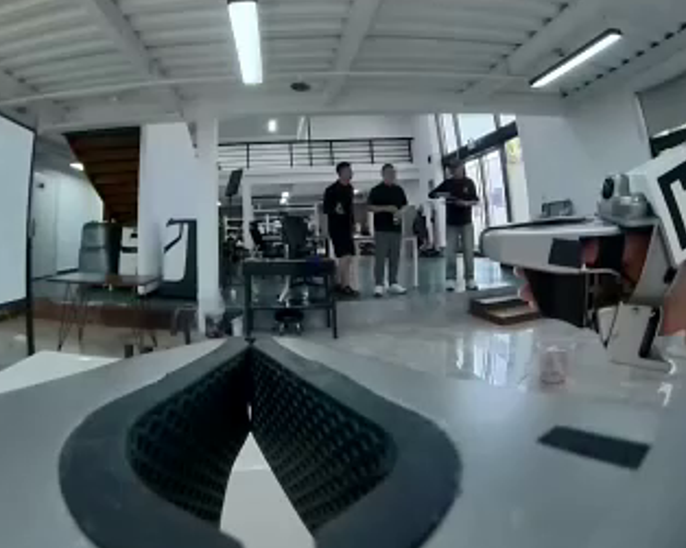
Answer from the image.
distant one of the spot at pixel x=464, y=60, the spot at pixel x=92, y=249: The spot at pixel x=92, y=249.
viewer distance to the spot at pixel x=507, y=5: 2.2 meters.
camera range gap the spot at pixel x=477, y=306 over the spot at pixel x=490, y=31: 1.8 meters.
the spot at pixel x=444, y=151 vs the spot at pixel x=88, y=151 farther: The spot at pixel x=444, y=151.
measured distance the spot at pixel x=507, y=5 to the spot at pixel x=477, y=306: 3.4 meters.
